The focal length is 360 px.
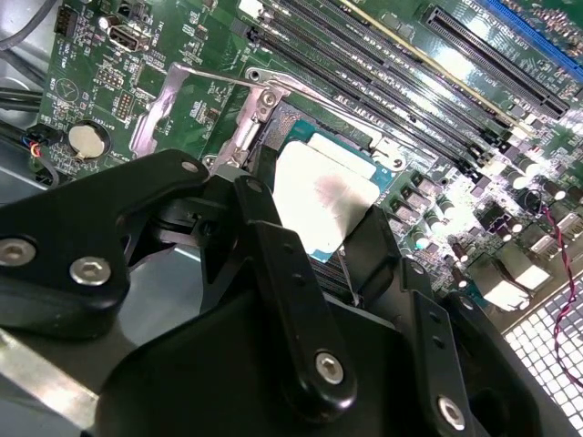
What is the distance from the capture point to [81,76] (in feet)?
0.63

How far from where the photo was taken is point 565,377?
187 millimetres

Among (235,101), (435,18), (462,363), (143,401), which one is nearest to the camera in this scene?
(143,401)

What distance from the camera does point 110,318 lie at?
0.209 feet

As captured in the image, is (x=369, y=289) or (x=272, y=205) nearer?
(x=272, y=205)

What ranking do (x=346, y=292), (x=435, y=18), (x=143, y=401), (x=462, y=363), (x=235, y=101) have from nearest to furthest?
(x=143, y=401) → (x=462, y=363) → (x=435, y=18) → (x=235, y=101) → (x=346, y=292)

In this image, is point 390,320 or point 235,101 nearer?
point 390,320

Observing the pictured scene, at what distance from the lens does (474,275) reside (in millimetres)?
241

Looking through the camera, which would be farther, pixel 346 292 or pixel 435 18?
pixel 346 292

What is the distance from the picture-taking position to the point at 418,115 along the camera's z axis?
194 millimetres

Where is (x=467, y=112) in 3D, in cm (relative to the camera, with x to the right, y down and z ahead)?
(9.5, -5.5, 19.2)

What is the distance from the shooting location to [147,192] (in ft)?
0.29

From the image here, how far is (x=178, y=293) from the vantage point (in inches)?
8.34

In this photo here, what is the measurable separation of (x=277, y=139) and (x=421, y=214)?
10.2 cm

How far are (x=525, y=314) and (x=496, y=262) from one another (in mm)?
35

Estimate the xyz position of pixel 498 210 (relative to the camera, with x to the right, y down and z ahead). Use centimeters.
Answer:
(12.8, -0.3, 21.9)

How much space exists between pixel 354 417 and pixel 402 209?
0.556 feet

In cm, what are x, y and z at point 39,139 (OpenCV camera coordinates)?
(-13.6, -4.1, 19.4)

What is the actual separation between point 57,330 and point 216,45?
160mm

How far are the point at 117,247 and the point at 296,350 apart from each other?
1.59 inches

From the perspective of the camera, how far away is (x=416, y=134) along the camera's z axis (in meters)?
0.20

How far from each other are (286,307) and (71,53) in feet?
0.62

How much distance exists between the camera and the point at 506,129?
19.0 cm
